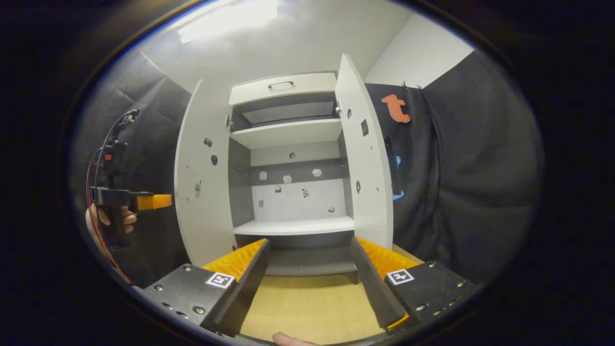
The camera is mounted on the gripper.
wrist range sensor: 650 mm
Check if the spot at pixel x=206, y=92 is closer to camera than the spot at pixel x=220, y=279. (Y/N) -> N
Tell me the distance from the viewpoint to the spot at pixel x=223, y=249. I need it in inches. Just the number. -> 15.7
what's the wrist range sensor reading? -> The wrist range sensor reads 650 mm.
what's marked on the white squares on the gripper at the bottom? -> They have black fiducial-style tag patterns printed on them.
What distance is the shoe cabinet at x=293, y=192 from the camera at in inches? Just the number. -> 31.4
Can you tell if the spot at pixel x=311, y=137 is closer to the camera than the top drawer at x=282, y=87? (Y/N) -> N
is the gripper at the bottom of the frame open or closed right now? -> It's open, with a wide gap between the two jaws.
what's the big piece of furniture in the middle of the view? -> It's a white and grey cabinet with its two doors open.
